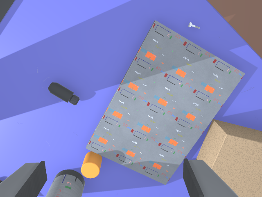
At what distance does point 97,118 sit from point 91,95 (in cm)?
4.4

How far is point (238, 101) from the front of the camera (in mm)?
379

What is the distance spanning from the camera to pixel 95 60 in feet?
1.163

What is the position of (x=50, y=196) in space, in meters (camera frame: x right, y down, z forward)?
(-0.133, 0.161, 0.356)

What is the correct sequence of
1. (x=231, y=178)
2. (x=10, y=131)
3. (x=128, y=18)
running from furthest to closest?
(x=10, y=131), (x=231, y=178), (x=128, y=18)

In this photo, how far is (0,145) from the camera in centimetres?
40.2

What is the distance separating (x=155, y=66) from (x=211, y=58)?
3.58 inches

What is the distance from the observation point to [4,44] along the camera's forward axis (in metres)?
0.345

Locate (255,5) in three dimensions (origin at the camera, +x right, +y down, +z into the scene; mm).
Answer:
(676, -503, 1171)

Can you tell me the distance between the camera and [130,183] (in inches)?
16.97

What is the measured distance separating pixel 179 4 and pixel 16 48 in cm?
26.6

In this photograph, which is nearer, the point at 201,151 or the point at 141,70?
the point at 141,70

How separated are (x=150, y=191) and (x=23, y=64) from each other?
0.336 metres

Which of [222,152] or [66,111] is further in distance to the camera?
[66,111]

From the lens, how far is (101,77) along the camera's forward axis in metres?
0.363

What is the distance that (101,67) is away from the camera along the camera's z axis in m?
0.358

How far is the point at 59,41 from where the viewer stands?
34.4 cm
